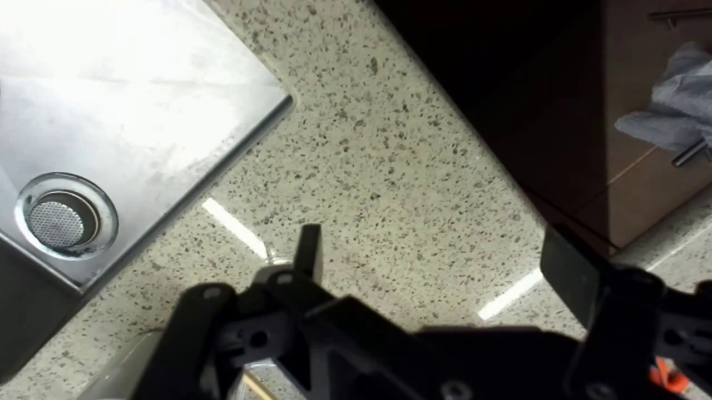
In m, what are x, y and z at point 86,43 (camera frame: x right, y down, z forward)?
(-0.283, -0.165, 0.425)

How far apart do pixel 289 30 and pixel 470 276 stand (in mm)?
265

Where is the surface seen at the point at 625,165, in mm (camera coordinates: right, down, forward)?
(357, -47, 547)

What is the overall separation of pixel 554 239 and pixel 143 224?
1.575 ft

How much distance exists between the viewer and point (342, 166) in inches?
13.21

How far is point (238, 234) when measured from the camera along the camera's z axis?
34.7cm

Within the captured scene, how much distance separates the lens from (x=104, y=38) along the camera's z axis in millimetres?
425

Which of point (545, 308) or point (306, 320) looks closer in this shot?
point (306, 320)

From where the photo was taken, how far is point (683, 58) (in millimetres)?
509

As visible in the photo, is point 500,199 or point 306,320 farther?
point 500,199

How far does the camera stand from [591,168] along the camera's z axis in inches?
23.23

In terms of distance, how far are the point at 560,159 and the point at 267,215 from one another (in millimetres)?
516

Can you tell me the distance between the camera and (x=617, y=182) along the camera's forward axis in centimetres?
53.7

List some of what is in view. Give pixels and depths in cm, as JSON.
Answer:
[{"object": "steel sink", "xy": [167, 105], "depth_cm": 45.4}]

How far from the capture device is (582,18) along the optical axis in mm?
1016

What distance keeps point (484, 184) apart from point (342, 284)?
0.508 ft

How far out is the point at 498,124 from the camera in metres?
0.922

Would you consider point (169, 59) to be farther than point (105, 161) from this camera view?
No
